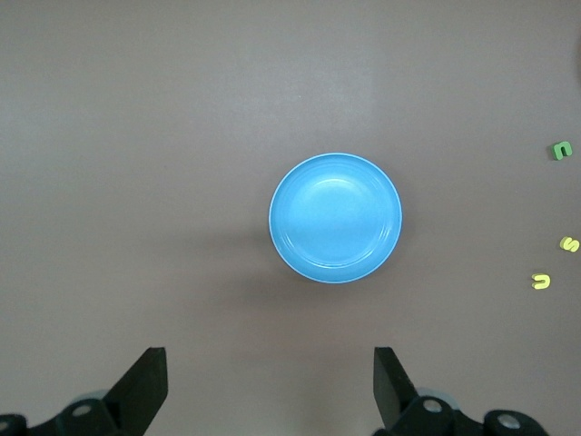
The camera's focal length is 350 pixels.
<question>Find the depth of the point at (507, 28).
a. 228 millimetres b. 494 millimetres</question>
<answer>b.</answer>
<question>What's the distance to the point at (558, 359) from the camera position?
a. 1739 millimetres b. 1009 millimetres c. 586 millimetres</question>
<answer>c.</answer>
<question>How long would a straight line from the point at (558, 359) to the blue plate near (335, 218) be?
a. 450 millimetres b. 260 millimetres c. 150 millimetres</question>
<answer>a.</answer>
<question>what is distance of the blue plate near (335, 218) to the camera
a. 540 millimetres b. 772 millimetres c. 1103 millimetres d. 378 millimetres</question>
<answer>a.</answer>
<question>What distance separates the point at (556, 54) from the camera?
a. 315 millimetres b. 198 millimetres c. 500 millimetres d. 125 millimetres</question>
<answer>c.</answer>
